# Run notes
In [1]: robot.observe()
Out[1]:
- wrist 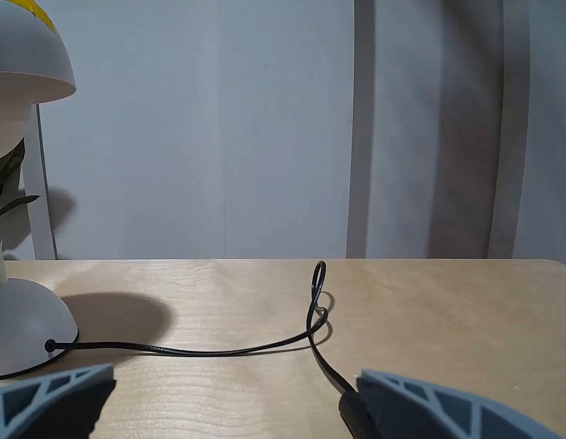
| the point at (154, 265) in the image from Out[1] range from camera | 52.9 centimetres |
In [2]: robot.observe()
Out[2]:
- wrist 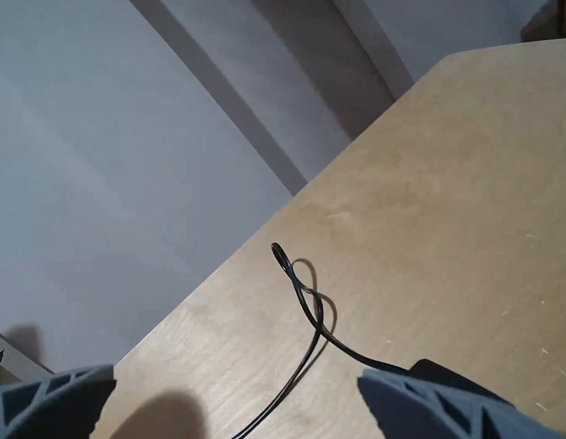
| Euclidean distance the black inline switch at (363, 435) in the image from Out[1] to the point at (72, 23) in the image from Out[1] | 186.1 centimetres |
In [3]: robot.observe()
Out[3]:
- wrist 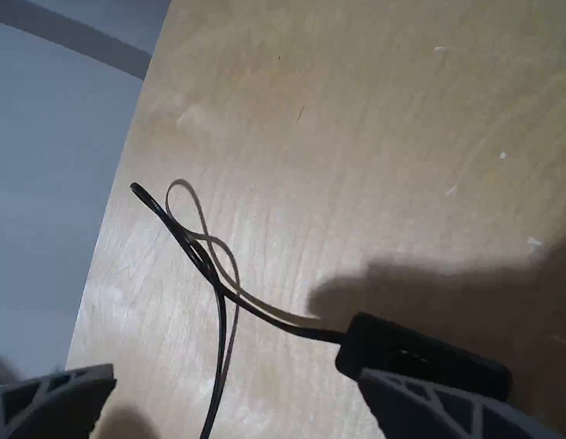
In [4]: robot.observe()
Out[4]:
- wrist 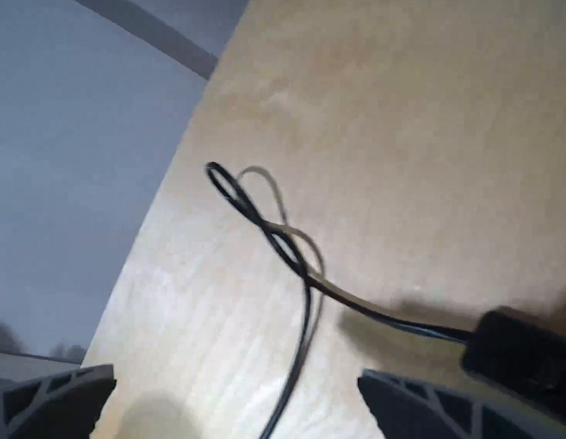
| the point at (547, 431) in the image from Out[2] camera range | 6.3 centimetres |
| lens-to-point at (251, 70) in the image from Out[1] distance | 150.5 centimetres |
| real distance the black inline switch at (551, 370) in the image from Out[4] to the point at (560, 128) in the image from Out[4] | 9.9 centimetres |
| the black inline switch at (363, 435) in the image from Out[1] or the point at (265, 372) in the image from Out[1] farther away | The point at (265, 372) in the image from Out[1] |
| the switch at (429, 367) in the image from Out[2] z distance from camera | 20.9 centimetres |
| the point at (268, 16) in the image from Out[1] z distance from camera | 146.3 centimetres |
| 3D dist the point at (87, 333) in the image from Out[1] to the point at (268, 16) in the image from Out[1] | 145.4 centimetres |
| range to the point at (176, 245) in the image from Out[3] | 28.4 centimetres |
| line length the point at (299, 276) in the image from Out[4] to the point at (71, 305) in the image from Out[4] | 154.8 centimetres |
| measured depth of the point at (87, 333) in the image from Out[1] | 32.1 centimetres |
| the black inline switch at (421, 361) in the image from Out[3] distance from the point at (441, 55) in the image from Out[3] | 12.5 centimetres |
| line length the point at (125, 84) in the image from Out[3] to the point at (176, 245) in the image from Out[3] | 130.5 centimetres |
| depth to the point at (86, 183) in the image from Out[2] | 145.5 centimetres |
